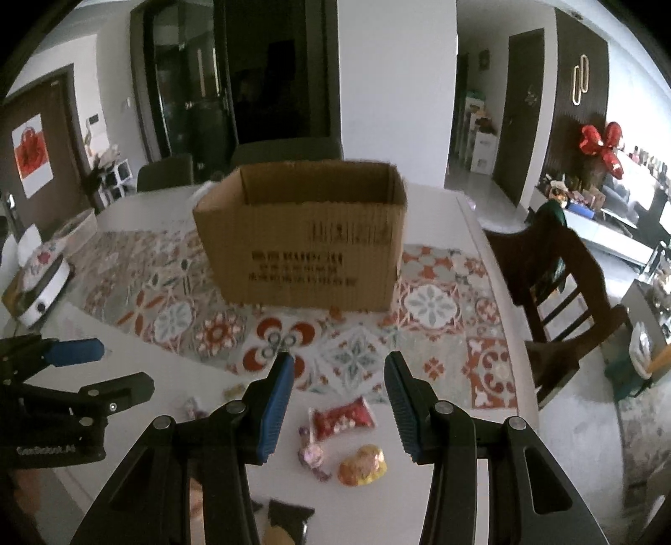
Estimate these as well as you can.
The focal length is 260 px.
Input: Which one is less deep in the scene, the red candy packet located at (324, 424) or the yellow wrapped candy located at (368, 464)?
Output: yellow wrapped candy
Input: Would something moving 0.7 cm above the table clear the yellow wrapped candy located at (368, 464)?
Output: No.
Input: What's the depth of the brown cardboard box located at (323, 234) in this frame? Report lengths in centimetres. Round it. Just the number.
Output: 25
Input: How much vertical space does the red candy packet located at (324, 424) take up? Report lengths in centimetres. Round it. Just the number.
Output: 2
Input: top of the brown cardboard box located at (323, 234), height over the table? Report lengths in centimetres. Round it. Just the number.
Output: 15
